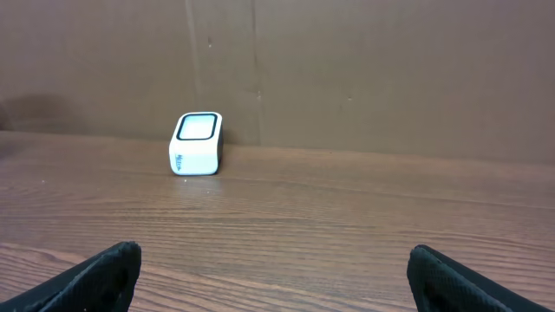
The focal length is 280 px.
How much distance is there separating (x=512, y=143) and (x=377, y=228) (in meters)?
0.37

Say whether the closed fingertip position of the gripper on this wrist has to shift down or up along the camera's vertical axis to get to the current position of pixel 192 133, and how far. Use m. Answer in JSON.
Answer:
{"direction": "up", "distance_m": 0.077}

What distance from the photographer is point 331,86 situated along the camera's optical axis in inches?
22.40

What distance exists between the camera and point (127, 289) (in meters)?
0.09

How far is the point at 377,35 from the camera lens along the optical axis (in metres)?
0.51

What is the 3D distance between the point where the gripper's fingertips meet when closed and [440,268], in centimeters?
4.9

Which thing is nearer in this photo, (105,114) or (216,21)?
(216,21)

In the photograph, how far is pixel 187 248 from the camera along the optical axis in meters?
0.36

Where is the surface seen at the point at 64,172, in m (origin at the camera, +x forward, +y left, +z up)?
(0.554, 0.418, -0.036)

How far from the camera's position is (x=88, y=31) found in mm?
641

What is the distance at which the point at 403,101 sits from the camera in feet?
1.81

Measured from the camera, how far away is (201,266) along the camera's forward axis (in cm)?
33.1

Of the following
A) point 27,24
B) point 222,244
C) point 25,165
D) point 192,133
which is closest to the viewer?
point 222,244

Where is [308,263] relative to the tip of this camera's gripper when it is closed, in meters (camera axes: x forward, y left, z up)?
(0.238, -0.039, -0.093)

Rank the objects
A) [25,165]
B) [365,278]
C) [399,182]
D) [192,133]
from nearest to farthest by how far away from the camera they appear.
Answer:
[365,278] < [399,182] < [192,133] < [25,165]

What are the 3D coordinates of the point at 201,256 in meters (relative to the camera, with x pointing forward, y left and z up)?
(0.347, 0.091, -0.125)

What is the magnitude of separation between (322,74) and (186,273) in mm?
430

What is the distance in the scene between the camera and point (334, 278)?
31.1cm

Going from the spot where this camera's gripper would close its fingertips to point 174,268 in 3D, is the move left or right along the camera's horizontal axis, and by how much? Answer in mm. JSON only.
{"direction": "left", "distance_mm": 118}

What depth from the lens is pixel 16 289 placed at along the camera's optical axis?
0.31 meters

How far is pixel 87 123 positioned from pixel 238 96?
445mm

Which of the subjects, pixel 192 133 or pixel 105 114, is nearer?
pixel 192 133

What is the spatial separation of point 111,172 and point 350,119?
49.5 cm

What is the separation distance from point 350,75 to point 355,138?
132mm

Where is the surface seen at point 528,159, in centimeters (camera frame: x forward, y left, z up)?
(54.3, -49.4, -1.0)

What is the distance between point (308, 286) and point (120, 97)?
2.103 feet
